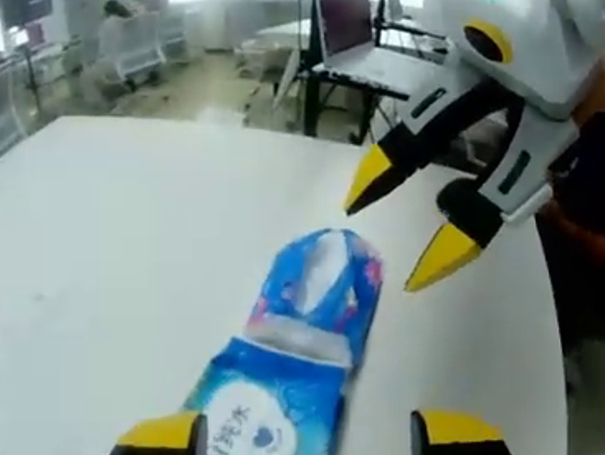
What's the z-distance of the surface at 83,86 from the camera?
Approximately 2966 mm
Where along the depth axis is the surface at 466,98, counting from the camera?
Approximately 179 mm
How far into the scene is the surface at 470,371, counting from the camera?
Approximately 284 mm
